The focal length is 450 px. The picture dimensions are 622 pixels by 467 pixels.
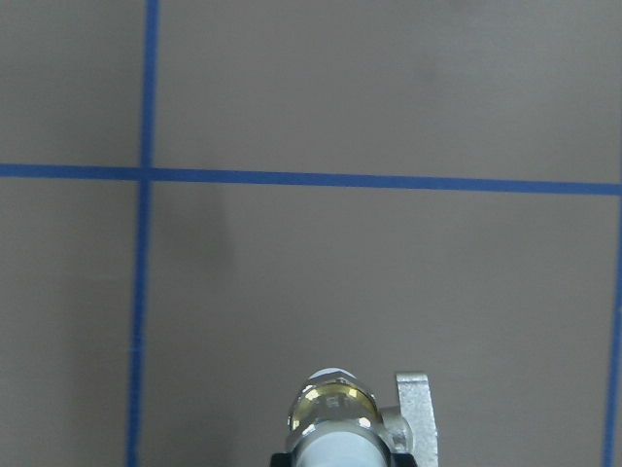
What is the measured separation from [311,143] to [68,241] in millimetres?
204

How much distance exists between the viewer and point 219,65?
1.162ft

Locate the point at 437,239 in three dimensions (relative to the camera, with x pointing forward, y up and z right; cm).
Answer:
(37.4, -0.4, 10.5)

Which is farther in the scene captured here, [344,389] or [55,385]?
[55,385]

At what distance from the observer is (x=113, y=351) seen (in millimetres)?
353

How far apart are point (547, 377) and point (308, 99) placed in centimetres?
30.9

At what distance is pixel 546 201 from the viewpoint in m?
0.38

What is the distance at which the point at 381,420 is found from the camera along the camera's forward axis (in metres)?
0.20

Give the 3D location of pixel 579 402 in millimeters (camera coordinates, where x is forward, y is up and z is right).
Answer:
(389, -144, 233)

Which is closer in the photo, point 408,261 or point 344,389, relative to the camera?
point 344,389

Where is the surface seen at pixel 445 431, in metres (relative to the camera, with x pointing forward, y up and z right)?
(0.379, -0.165, 0.113)

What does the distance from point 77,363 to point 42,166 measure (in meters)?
0.15

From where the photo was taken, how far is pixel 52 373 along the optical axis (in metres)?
0.35

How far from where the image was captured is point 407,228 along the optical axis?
14.63 inches

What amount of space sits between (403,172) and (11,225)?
12.18 inches

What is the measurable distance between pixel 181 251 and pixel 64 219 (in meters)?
0.09

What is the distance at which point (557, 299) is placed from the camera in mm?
385

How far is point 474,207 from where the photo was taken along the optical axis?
0.38m

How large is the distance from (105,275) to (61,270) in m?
0.03

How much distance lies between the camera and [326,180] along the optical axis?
364 mm

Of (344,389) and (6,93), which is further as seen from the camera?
(6,93)

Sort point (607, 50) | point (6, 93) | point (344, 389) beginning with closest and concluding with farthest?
point (344, 389)
point (6, 93)
point (607, 50)

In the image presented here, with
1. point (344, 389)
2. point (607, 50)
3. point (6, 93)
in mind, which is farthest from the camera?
point (607, 50)
